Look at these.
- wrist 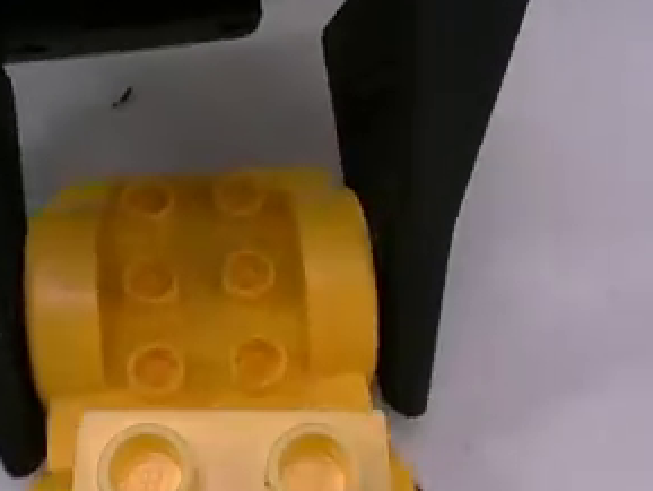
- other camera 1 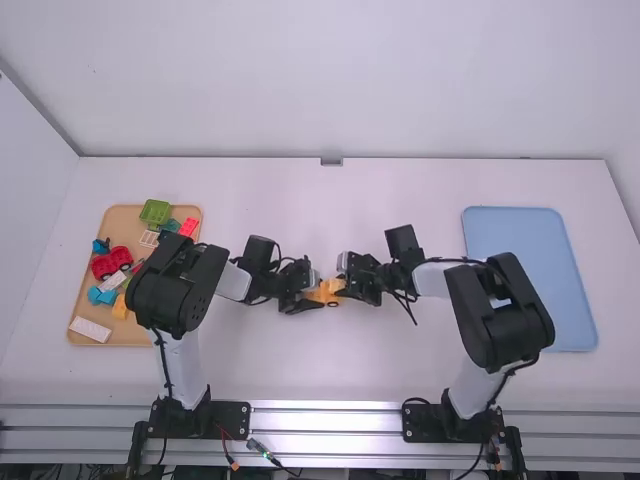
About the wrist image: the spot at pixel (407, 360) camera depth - 146 mm.
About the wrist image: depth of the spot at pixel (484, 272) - 178 mm.
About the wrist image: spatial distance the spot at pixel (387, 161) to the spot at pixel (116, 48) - 52 mm.
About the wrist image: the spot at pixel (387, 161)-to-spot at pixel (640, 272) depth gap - 45 mm.
